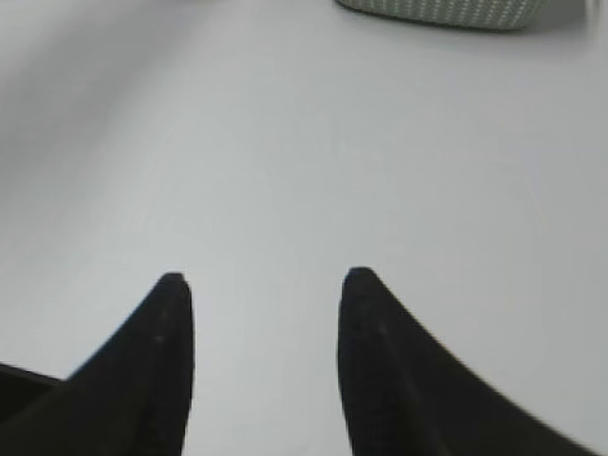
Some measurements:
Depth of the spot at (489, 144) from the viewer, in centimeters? Somewhere near 43.7 cm.
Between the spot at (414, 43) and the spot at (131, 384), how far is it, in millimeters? Around 463 mm, point to point.
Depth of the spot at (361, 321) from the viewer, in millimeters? I'd estimate 100 mm.
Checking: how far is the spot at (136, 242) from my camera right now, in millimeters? Approximately 389 mm.
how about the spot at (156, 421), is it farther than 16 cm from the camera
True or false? False.
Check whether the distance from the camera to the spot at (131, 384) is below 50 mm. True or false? False.
